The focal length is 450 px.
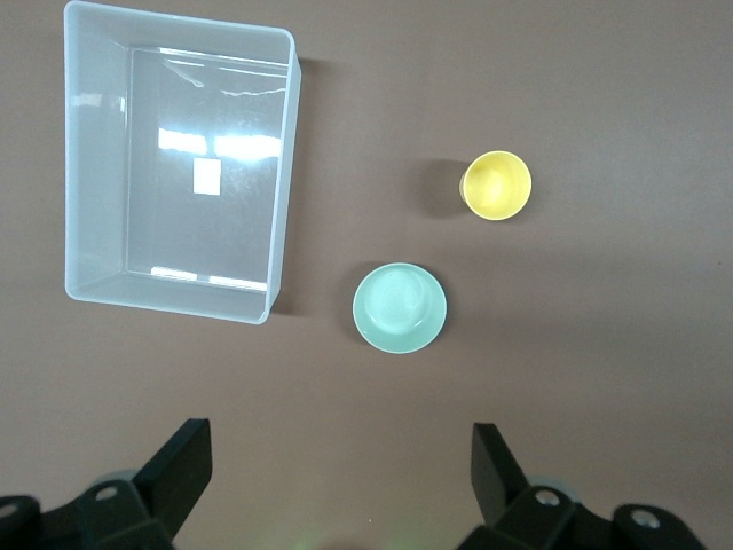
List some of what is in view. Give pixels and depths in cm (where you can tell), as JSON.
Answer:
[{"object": "mint-green bowl", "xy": [400, 307], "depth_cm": 61.0}, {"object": "yellow cup", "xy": [495, 187], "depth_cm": 56.6}, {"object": "clear plastic bin", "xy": [288, 172]}]

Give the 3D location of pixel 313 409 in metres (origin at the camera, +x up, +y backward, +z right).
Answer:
(-0.187, -0.640, -0.082)

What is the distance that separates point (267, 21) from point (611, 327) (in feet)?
1.98

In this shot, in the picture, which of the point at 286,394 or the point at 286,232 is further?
the point at 286,394

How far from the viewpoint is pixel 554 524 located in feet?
0.31

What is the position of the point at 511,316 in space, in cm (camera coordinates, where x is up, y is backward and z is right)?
(-5.1, -61.0, 19.4)

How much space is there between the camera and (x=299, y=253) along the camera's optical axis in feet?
1.97

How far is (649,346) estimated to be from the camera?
0.61 meters

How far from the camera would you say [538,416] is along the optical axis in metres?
0.64

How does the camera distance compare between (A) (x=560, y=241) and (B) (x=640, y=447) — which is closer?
(A) (x=560, y=241)

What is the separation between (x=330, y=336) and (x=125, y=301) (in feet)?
0.85

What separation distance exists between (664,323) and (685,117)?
0.890 feet

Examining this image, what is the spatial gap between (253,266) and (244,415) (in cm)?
22.0

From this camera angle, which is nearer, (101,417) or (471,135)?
(471,135)

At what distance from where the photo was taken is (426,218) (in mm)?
589

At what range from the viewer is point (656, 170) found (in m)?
0.57

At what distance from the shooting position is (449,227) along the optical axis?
0.59 meters

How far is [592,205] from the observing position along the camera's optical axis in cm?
58.1
